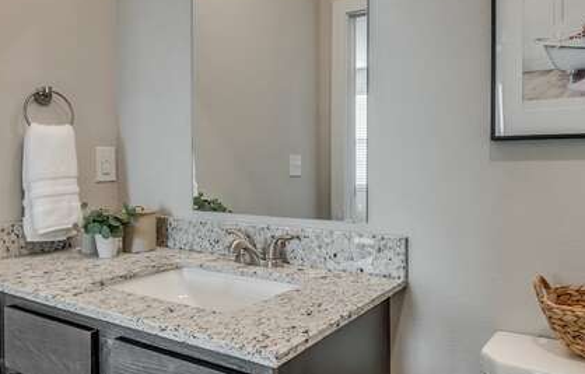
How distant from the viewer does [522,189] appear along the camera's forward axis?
105 cm

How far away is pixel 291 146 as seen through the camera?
1.41 m

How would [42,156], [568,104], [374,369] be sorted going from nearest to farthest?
[568,104]
[374,369]
[42,156]

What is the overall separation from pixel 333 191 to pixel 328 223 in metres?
0.09

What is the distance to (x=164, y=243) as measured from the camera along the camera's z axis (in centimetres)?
169

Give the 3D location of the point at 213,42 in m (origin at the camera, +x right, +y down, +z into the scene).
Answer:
(-0.25, -0.47, 1.57)

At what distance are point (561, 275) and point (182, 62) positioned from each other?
1284 millimetres

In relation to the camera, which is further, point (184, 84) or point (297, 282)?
point (184, 84)

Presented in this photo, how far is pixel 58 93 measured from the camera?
5.44 ft

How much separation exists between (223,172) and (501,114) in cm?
87

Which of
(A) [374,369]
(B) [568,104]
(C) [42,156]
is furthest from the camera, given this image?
(C) [42,156]

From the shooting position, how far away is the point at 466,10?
1.10 m

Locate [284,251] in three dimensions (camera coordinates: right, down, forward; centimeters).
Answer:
(-2, 19, 140)

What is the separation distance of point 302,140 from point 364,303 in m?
0.54

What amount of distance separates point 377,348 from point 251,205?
1.88 feet

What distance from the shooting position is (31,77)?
159cm

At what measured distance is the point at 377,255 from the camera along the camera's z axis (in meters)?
1.23

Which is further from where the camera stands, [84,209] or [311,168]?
[84,209]

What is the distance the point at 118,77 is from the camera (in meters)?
1.83

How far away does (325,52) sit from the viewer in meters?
1.32

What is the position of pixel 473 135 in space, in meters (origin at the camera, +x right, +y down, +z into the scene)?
(0.42, -0.12, 1.10)

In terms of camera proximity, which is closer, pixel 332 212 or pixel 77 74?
pixel 332 212

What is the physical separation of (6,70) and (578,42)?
1574 millimetres
